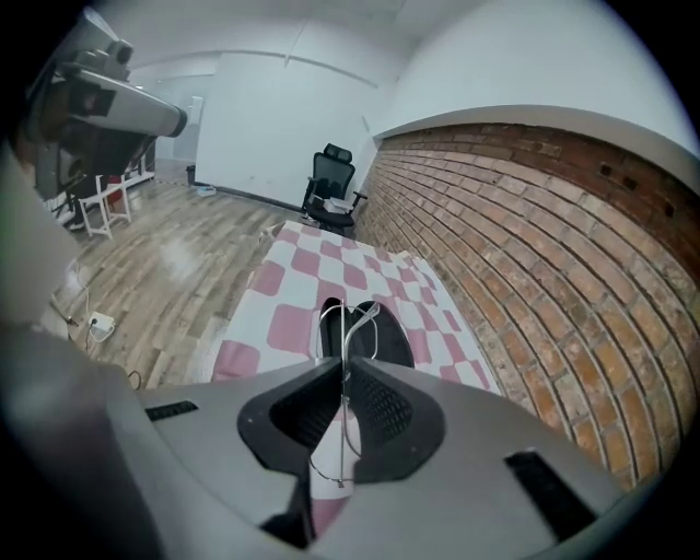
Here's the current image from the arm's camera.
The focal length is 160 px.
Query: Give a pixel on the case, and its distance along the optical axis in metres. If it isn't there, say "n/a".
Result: x=393, y=342, 0.256 meters
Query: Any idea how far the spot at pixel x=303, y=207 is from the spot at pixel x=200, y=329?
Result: 1.450 meters
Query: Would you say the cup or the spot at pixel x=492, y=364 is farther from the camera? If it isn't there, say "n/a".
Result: n/a
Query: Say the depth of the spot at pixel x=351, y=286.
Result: 0.391 meters
